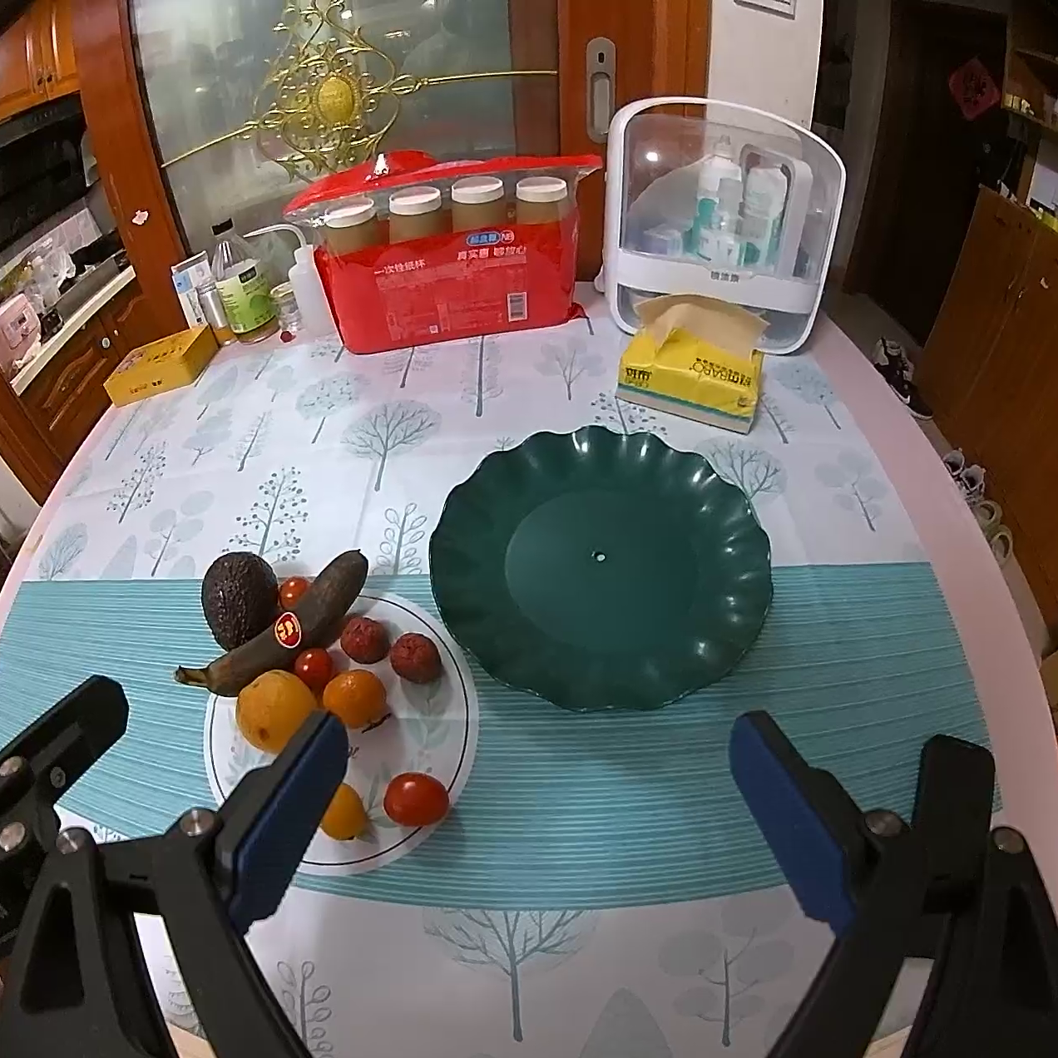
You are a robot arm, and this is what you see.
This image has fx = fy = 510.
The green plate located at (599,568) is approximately 23.5 cm in width.
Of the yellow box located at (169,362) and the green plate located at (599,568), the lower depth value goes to the green plate.
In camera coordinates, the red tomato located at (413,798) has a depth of 25.3 cm.
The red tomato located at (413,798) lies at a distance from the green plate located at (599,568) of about 19.8 cm.
